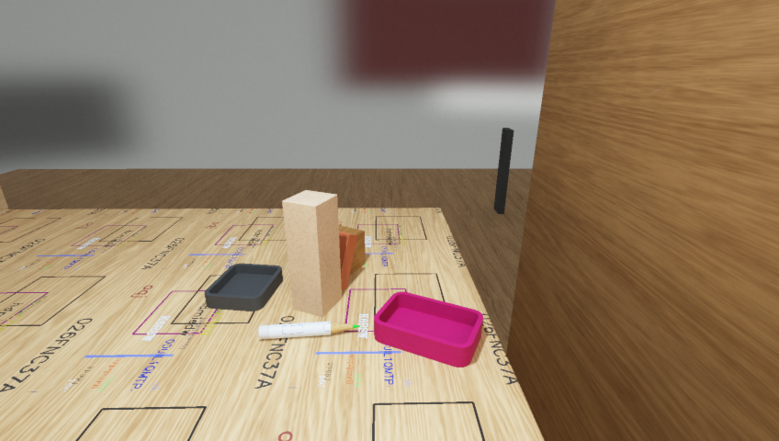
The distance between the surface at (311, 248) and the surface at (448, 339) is 229 mm.
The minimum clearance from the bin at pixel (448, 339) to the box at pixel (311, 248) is 89 mm.
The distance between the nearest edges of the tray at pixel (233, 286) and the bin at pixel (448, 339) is 189 mm.
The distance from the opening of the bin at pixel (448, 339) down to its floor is 24 mm.
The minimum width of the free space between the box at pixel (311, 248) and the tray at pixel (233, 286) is 47 mm.
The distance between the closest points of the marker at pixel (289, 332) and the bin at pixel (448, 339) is 21 mm.
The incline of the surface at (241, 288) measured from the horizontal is 0 degrees.
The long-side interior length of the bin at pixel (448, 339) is 125 mm.
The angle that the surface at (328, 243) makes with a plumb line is 0 degrees.
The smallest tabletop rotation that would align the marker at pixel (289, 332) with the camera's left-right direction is 6 degrees.
